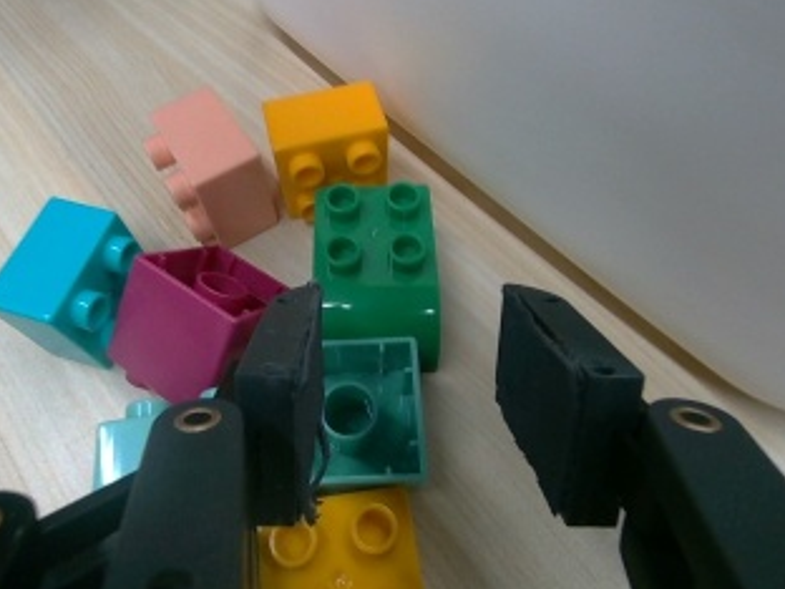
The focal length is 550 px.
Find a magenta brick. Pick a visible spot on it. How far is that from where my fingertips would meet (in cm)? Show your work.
Where the fingertips would meet: at (406, 323), depth ~ 11.2 cm
Magenta brick: at (200, 295), depth ~ 12.3 cm
Forward = object depth - fingertip depth = 12.3 - 11.2 = 1.1 cm
Right of the fingertips ~ -4.6 cm
Down from the fingertips ~ -0.6 cm
Total distance = sqrt(forward**2 + right**2 + down**2) = sqrt(1.1**2 + (-4.6)**2 + (-0.6)**2) = 4.8 cm
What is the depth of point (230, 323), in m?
0.12
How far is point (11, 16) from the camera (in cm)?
22.0
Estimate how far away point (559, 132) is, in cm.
11.9
